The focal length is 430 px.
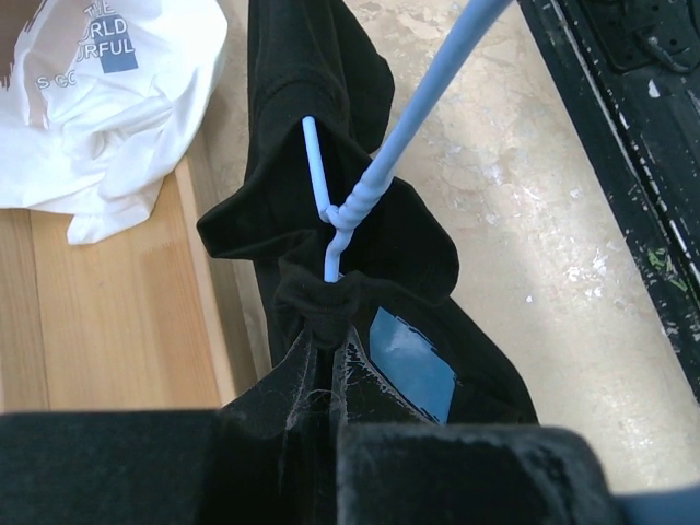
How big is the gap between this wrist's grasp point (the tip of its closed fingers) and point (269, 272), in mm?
59

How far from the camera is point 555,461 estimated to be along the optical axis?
32mm

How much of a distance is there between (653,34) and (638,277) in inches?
9.24

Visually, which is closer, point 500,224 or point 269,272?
point 269,272

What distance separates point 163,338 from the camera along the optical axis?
1.398 feet

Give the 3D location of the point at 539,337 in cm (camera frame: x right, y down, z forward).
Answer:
(16.3, 6.3, 37.5)

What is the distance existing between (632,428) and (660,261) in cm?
15.1

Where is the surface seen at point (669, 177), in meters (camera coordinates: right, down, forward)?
(0.284, -0.080, 0.380)

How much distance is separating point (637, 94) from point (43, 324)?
64.4cm

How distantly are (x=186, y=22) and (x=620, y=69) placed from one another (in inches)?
16.23

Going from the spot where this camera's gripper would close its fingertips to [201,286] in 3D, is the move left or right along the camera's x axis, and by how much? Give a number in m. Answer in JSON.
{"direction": "left", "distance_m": 0.129}

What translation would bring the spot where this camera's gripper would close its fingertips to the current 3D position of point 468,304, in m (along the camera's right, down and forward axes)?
(0.112, 0.010, 0.242)

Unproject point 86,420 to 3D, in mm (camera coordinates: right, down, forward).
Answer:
(-21, 12, 33)

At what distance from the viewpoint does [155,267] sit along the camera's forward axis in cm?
44.3

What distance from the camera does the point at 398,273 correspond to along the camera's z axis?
20.2 cm

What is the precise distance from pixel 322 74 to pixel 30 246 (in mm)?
470

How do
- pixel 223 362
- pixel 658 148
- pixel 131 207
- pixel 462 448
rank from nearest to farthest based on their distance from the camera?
1. pixel 462 448
2. pixel 223 362
3. pixel 658 148
4. pixel 131 207

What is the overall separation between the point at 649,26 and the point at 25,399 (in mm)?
700

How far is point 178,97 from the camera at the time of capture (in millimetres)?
393

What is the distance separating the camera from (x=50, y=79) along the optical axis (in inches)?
16.52

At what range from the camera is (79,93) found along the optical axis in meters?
0.412

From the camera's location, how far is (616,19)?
410 millimetres

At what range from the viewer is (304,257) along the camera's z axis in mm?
159

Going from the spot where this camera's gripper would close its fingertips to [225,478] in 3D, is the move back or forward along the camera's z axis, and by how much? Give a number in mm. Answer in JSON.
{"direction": "back", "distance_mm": 108}

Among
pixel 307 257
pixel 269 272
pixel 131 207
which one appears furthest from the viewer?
pixel 131 207

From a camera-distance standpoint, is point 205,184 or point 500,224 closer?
point 500,224
